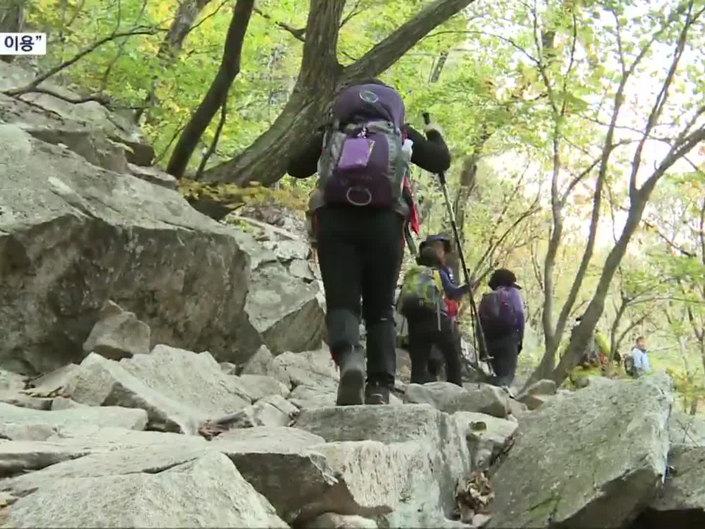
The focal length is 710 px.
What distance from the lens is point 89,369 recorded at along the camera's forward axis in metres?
4.25

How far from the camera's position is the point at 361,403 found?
4.36 metres

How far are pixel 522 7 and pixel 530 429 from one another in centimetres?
1066

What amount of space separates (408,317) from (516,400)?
4.84 ft

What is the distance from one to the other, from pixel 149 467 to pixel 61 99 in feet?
16.8

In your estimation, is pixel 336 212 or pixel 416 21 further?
pixel 416 21

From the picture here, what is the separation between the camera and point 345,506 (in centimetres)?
284

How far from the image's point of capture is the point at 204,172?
28.1ft

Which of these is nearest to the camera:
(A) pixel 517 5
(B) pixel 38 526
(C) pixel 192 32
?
(B) pixel 38 526

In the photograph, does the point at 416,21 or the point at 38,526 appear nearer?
the point at 38,526

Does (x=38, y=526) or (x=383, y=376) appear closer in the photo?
(x=38, y=526)

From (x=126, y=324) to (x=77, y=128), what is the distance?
91.9 inches

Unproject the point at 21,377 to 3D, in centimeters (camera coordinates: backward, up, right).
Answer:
(-464, -75, -217)

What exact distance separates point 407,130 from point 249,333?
10.1 ft

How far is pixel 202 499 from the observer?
7.53 feet

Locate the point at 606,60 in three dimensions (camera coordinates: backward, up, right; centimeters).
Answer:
(-1156, 330, 411)

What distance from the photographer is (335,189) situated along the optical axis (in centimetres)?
438

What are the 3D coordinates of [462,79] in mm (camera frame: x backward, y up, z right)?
(-12651, 3277, 1947)

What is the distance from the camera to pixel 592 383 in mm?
4514

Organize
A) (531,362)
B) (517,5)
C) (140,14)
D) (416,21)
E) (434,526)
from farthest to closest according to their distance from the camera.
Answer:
1. (531,362)
2. (517,5)
3. (416,21)
4. (140,14)
5. (434,526)

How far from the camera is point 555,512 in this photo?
331 cm

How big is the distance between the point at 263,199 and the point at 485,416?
403 centimetres

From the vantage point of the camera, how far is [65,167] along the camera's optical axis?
5.56 m
